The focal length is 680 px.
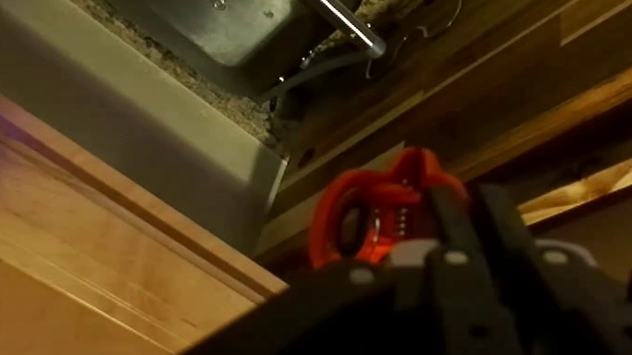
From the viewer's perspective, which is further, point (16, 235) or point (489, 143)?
point (489, 143)

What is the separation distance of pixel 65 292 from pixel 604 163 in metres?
0.38

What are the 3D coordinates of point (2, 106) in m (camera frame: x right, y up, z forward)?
(-0.165, 0.037, 0.367)

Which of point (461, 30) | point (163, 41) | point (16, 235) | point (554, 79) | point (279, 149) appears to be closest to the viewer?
point (16, 235)

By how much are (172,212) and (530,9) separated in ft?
1.17

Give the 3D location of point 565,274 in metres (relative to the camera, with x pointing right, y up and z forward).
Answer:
(0.045, -0.018, 0.121)

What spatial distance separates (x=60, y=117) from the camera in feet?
2.44

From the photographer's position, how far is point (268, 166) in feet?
2.88

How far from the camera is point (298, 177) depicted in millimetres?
760

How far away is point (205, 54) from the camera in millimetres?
747

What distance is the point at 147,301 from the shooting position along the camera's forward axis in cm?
35.1

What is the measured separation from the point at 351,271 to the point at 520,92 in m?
0.43

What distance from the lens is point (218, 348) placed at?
102 millimetres

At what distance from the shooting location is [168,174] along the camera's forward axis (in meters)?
0.79

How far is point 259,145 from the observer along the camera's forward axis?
884 mm

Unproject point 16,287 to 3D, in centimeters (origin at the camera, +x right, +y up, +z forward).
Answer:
(-13.9, -5.1, 32.2)

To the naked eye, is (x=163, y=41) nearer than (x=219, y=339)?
No

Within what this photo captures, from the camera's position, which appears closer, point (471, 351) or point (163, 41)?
point (471, 351)

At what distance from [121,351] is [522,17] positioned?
428 mm

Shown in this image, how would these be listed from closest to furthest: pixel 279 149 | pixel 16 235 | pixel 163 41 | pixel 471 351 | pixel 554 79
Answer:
pixel 471 351 < pixel 16 235 < pixel 554 79 < pixel 163 41 < pixel 279 149

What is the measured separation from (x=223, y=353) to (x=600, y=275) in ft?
0.23

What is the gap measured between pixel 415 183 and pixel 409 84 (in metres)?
0.52

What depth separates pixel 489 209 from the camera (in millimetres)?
152
